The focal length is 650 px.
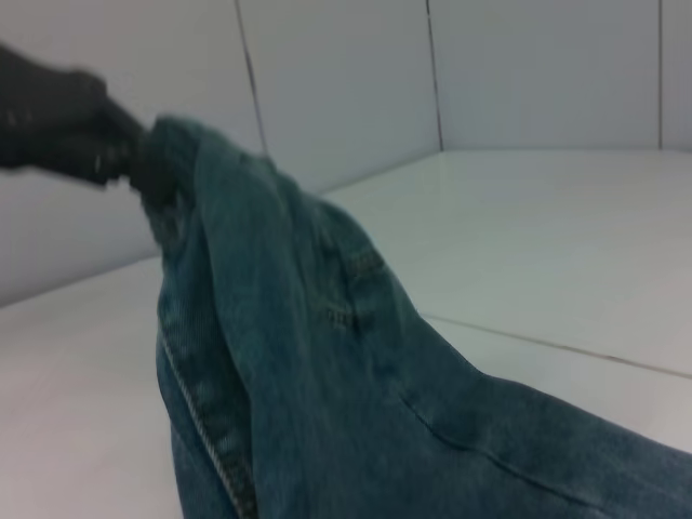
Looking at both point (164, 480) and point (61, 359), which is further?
point (61, 359)

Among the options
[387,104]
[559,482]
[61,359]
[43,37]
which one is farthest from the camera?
[387,104]

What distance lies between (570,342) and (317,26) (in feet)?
2.184

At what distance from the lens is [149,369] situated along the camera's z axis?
1.638ft

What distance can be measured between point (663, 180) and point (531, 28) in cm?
33.3

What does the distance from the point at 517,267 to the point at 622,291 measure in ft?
0.343

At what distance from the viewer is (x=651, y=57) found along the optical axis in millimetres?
894

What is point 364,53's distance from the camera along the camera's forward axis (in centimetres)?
101.4

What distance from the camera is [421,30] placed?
1090mm

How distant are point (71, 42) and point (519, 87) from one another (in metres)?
0.654

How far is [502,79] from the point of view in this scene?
105.3cm

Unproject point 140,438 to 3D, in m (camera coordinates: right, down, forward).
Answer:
(-0.131, 0.109, 0.406)

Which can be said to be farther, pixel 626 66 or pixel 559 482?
pixel 626 66

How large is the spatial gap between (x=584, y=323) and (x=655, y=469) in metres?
0.191

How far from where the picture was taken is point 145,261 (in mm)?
806

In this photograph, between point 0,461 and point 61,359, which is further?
point 61,359

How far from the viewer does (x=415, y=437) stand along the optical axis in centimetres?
32.8

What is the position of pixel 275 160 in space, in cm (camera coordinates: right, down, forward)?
(-11.0, -14.3, 92.9)

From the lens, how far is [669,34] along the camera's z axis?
867 mm

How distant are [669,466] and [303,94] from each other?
768mm

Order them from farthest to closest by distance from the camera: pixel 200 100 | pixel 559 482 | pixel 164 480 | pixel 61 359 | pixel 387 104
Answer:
pixel 387 104, pixel 200 100, pixel 61 359, pixel 164 480, pixel 559 482

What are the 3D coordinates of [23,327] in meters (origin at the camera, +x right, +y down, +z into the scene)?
(-0.317, 0.063, 0.636)

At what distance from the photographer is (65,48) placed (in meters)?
0.714
